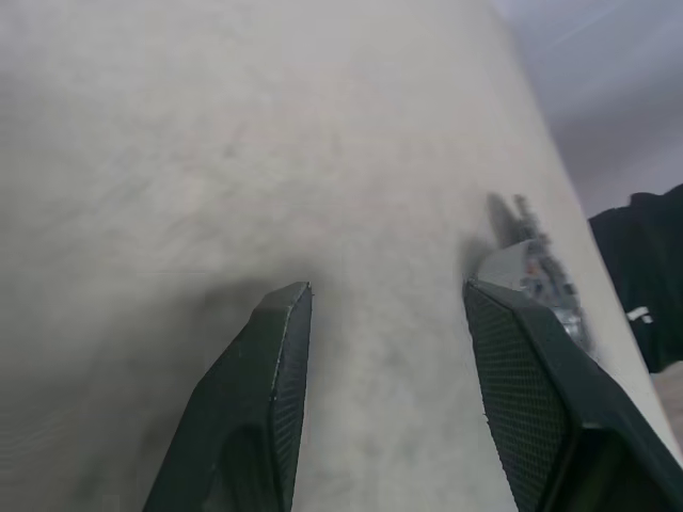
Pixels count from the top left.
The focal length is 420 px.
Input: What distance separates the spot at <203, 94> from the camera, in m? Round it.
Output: around 0.11 m
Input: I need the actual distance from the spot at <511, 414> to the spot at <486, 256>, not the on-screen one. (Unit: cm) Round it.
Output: around 15 cm
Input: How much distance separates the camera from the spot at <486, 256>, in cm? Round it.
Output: around 21 cm
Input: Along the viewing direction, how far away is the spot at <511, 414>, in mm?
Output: around 75 mm
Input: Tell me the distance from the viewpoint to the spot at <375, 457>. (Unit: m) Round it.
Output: around 0.11 m
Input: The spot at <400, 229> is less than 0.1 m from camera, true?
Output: no
